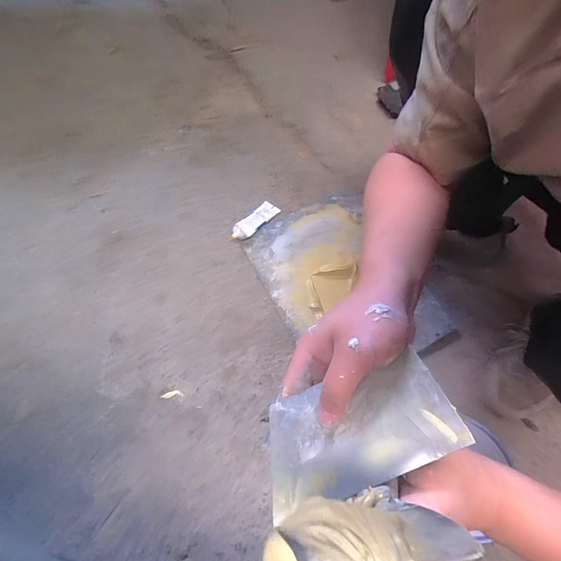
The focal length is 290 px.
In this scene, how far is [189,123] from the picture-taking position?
0.927 m

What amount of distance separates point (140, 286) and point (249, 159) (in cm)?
46.1

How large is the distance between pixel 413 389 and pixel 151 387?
0.578 metres

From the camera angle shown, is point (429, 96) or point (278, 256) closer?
point (429, 96)

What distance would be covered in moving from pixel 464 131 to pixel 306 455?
340 mm

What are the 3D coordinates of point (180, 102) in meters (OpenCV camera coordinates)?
(-0.328, -0.584, 0.952)

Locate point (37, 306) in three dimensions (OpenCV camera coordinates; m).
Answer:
(-0.591, 0.063, 0.704)

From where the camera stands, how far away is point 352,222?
0.742 metres

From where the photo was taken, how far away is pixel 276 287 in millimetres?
686

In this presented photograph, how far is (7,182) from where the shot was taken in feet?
2.842

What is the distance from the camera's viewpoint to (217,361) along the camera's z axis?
642 millimetres

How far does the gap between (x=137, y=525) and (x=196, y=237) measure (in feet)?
2.012

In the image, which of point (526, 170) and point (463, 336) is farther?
point (463, 336)

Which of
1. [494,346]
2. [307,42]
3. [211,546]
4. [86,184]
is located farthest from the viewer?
[307,42]

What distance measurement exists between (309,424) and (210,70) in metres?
1.159

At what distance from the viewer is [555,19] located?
0.583ft

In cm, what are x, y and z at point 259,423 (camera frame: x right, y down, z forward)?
(-4.2, 28.9, 58.7)

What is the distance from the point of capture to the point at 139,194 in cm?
81.3

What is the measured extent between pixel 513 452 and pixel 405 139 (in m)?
0.646

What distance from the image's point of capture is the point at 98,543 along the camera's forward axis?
529 mm

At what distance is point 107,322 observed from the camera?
2.247 ft

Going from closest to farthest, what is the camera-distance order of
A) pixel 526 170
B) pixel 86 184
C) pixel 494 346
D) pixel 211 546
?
pixel 526 170, pixel 211 546, pixel 494 346, pixel 86 184

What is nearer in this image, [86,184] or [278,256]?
[278,256]
